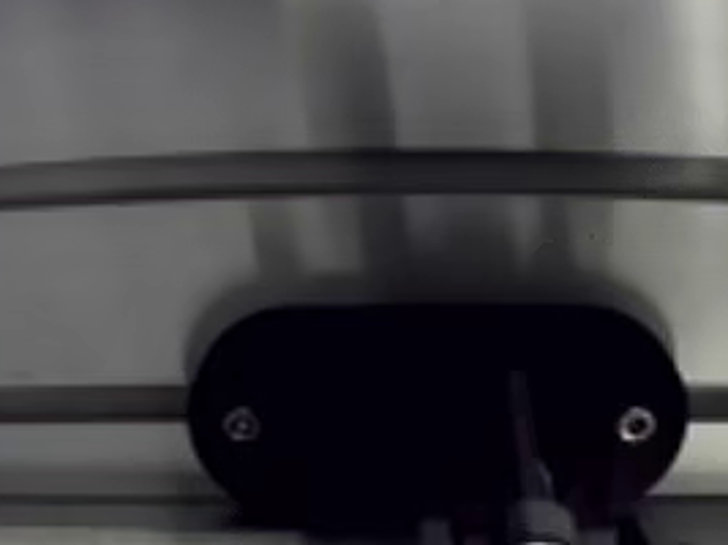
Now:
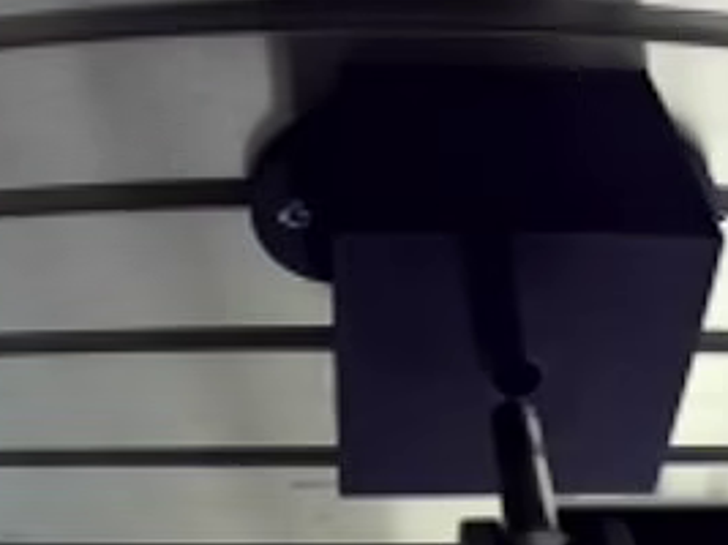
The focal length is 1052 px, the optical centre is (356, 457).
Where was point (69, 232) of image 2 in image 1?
out of view
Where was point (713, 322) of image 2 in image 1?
out of view
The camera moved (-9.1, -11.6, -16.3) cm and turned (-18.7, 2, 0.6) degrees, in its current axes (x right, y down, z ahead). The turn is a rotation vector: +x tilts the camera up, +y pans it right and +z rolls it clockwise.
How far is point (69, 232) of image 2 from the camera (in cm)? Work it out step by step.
Match in image 1: out of view, so can't triangulate
Depth ≈ 26.8 cm
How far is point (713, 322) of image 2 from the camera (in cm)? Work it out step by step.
Match in image 1: out of view, so can't triangulate
Depth ≈ 29.0 cm
